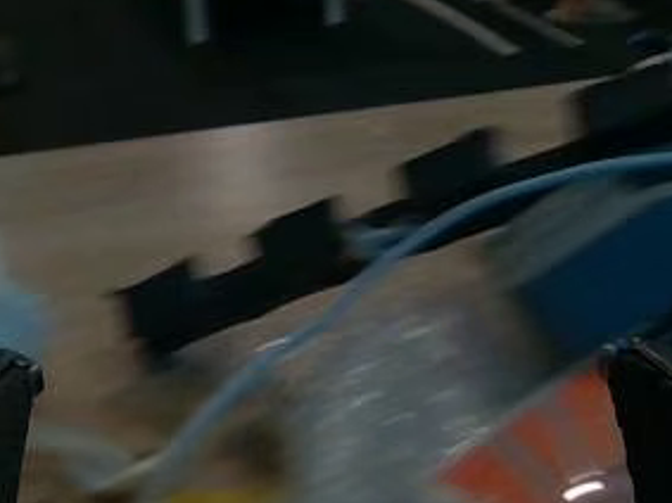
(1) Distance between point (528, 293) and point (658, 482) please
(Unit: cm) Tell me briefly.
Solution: The distance is about 16.8 cm.
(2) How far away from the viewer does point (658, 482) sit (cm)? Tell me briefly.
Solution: Estimated at 9.8 cm.
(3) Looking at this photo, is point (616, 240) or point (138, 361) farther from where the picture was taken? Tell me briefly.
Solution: That's point (138, 361).
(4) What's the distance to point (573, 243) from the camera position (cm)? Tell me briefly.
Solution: 26.0 cm, roughly.
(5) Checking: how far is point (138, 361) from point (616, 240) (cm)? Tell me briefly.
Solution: Approximately 17.7 cm.
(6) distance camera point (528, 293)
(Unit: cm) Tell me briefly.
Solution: Its depth is about 26.4 cm.
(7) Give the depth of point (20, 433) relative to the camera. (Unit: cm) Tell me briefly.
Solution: 10.2 cm from the camera.
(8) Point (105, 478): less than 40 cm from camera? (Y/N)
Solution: Y
